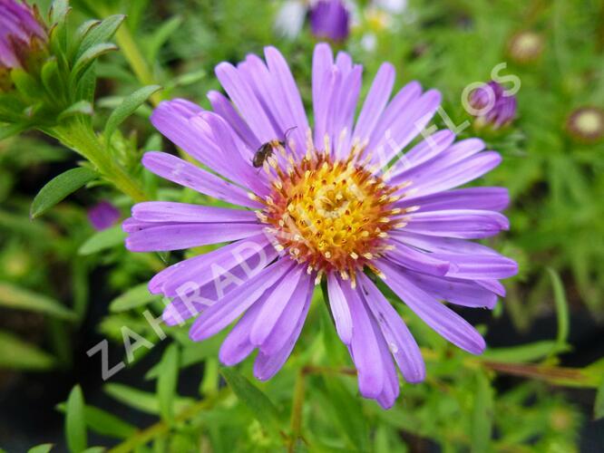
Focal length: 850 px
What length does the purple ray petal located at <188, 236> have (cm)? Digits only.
1.3

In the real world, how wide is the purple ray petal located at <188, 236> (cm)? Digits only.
0.2

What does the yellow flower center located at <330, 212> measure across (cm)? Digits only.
1.4

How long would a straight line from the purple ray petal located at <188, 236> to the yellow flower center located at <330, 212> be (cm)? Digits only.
1.9

